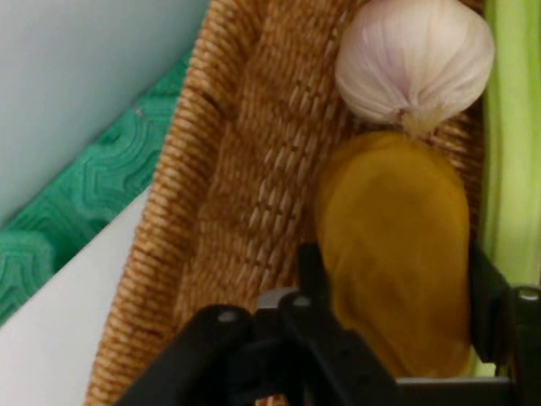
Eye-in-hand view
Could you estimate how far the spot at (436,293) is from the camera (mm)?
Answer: 170 mm
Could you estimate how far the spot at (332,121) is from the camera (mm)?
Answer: 217 mm
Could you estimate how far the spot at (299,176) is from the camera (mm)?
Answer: 216 mm
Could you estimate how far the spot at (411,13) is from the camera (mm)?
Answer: 191 mm
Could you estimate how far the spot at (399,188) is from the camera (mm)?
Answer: 178 mm
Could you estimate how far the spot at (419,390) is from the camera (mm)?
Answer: 118 mm
